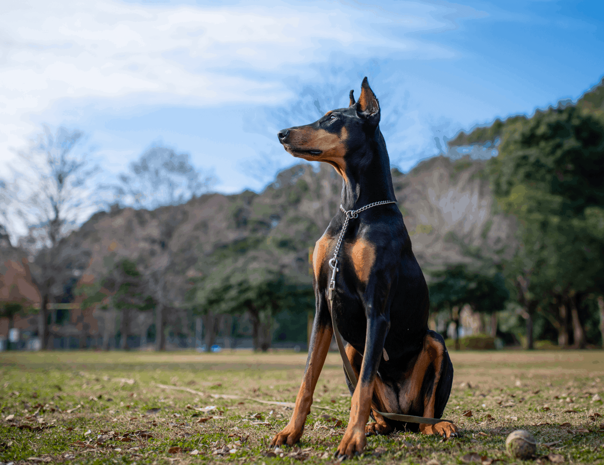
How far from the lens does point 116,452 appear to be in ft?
10.4

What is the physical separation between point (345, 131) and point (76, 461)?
8.88ft

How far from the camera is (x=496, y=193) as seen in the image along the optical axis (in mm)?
33250

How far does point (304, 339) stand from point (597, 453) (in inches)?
2059

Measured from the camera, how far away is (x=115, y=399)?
612 cm

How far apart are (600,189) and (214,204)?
2625cm

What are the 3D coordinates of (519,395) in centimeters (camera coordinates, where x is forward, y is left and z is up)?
(620, -281, -211)

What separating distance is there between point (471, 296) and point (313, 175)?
14050 mm

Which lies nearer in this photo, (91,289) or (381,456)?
(381,456)

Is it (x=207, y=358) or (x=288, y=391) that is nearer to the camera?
(x=288, y=391)

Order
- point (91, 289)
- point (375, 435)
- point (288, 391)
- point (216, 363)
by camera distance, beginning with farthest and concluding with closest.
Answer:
1. point (91, 289)
2. point (216, 363)
3. point (288, 391)
4. point (375, 435)

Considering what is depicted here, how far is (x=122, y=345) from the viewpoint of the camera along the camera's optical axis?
36688 mm

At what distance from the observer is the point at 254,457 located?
2.89m

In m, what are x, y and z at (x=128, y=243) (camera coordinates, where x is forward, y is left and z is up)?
(32.81, 11.87, -0.72)

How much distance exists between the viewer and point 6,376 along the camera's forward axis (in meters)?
9.66

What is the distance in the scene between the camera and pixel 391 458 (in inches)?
108

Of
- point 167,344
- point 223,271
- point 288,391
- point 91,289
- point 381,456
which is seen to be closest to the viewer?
point 381,456

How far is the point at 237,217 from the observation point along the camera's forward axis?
3284 centimetres

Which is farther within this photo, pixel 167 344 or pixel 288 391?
pixel 167 344

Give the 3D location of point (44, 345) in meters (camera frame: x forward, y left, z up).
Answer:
(30.17, 16.23, -7.12)

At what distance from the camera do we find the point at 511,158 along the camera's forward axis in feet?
107

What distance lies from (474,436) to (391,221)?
1608mm

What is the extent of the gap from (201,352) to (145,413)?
2673 cm
